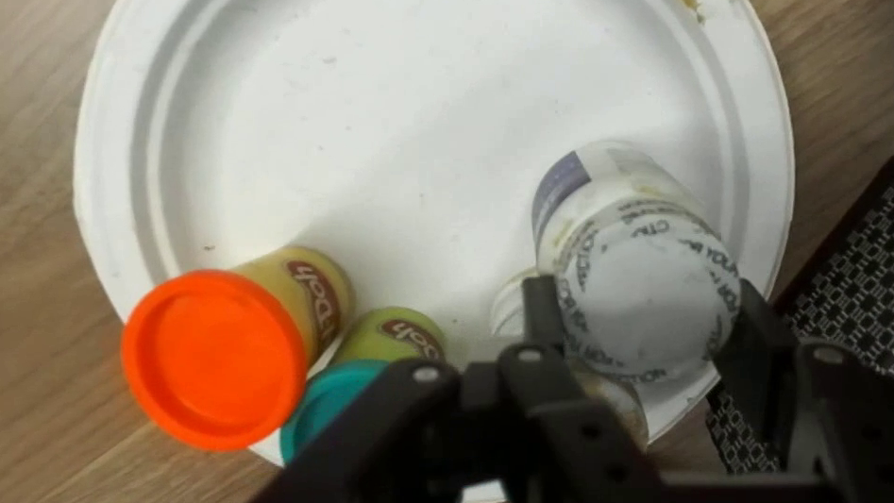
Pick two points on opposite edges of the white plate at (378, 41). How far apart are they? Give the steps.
Real size: about 20.6 cm
Edges: (81, 111), (786, 111)
Size in pixels = 786 - 81 = 705 px
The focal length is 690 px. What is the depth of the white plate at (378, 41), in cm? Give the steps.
Distance = focal length * real size / size in pixels = 690 * 20.6 / 705 = 20.2 cm
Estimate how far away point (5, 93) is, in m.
0.218
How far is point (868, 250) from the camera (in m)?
0.213
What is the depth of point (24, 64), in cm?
21.6
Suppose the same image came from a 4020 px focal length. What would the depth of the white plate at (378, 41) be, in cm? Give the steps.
Distance = focal length * real size / size in pixels = 4020 * 20.6 / 705 = 117.5 cm
